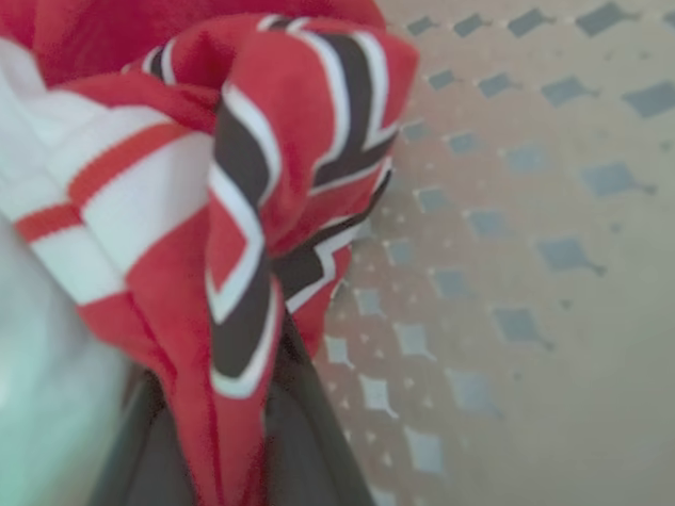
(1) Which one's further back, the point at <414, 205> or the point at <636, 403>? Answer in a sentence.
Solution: Of the point at <414, 205> and the point at <636, 403>, the more remote from the camera is the point at <414, 205>.
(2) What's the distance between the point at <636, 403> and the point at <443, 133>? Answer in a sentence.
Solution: Measured in 3D, the distance from the point at <636, 403> to the point at <443, 133> is 71 millimeters.
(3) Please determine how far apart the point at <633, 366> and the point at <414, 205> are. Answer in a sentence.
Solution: The point at <633, 366> and the point at <414, 205> are 60 millimeters apart.
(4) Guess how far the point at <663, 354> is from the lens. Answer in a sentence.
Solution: The depth of the point at <663, 354> is 87 millimeters.
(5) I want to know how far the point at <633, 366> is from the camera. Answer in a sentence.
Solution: Relative to the camera, the point at <633, 366> sits at a depth of 89 millimeters.
